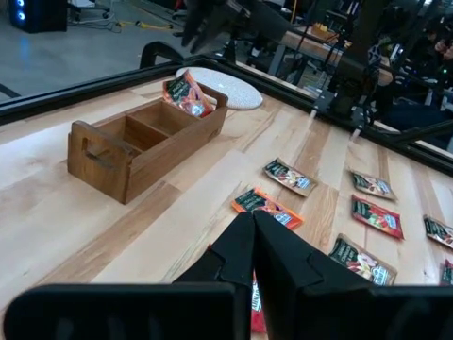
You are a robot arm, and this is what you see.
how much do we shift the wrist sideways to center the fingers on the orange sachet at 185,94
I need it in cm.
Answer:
Roughly 7.2 centimetres left.
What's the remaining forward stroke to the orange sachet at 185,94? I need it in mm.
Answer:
It's 367 millimetres.
